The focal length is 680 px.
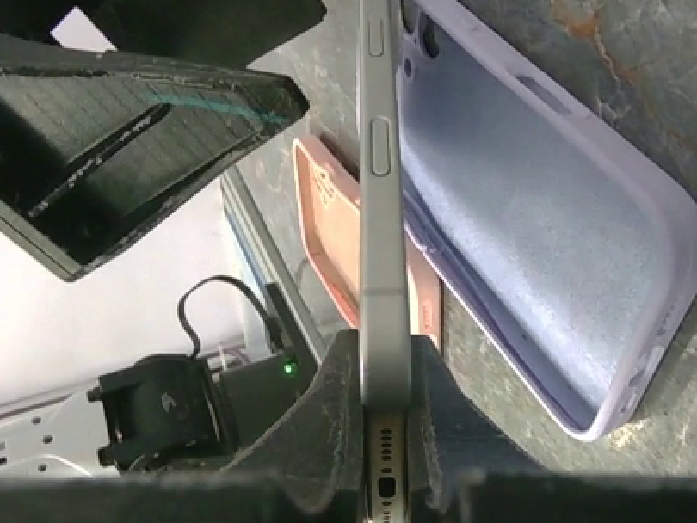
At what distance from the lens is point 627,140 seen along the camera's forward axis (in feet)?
0.46

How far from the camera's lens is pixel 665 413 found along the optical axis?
14.9cm

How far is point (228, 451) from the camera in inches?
19.01

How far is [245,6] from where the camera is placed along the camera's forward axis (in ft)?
0.81

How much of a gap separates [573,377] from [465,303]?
0.04 meters

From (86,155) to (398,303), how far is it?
12.6cm

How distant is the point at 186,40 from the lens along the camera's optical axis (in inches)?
10.12

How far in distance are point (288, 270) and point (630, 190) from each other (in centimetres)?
42.0

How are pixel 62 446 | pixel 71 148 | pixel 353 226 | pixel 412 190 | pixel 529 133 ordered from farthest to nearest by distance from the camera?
pixel 62 446
pixel 353 226
pixel 412 190
pixel 71 148
pixel 529 133

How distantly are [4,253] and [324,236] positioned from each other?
50.5 cm

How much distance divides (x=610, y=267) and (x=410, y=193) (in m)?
0.10

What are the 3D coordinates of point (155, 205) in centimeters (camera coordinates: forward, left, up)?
(20.0, 5.6, 1.6)

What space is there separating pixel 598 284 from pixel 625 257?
0.01 meters

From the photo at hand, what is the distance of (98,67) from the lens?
0.18 metres

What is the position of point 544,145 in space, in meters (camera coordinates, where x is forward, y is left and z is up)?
(0.168, -0.050, 0.029)

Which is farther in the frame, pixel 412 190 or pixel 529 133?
pixel 412 190

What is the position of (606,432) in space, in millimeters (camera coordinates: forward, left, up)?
(160, -63, -42)

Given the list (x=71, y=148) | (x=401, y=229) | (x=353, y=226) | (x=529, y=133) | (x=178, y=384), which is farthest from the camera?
(x=178, y=384)

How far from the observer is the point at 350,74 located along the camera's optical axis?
290mm

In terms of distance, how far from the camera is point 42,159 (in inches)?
7.64

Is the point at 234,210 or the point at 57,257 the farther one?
the point at 234,210

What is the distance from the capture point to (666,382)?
14.6 cm

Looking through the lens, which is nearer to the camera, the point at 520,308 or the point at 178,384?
the point at 520,308
